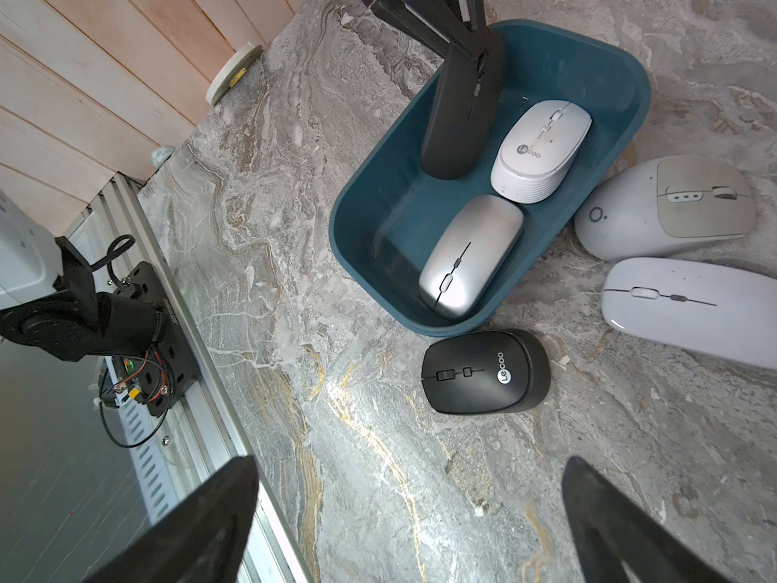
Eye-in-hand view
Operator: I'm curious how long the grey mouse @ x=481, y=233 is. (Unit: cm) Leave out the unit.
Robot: 10.8
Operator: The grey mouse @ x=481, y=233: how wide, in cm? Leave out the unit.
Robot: 5.5
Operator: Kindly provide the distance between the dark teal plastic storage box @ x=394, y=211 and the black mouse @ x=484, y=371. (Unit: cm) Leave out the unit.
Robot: 17.5
